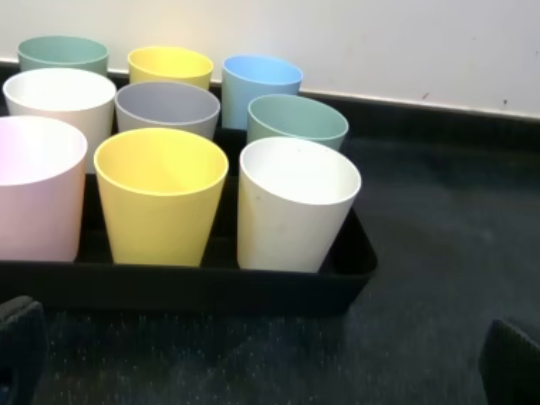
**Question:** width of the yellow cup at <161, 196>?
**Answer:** 7 cm.

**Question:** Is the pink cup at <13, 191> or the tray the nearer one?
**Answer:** The pink cup.

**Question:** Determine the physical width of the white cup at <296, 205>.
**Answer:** 7 cm.

